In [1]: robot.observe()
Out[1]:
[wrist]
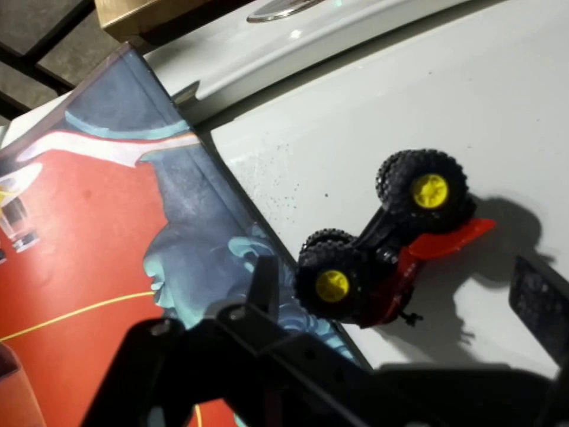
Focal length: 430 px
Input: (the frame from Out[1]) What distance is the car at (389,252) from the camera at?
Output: 6.7 in
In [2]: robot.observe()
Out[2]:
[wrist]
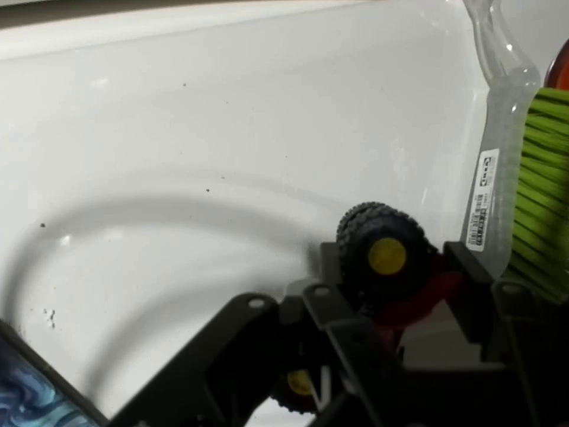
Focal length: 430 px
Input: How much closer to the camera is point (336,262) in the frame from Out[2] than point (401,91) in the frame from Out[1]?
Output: 2.9 in
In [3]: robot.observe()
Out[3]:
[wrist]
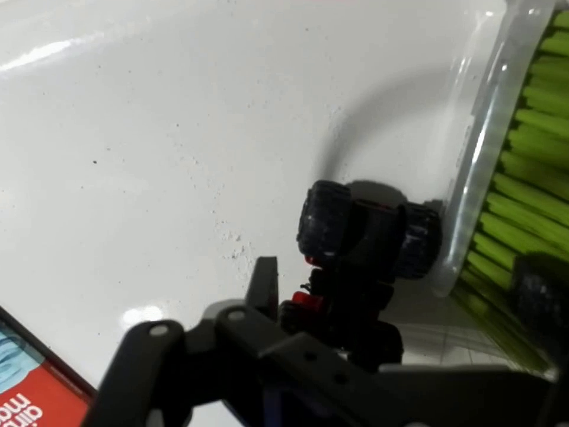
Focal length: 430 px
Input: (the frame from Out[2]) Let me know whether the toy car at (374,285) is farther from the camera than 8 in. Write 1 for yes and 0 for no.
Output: 0
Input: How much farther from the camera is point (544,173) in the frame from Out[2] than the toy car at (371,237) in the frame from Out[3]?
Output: 2.4 in
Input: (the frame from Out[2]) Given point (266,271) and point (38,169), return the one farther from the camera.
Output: point (266,271)
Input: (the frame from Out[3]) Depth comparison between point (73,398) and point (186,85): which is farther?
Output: point (73,398)
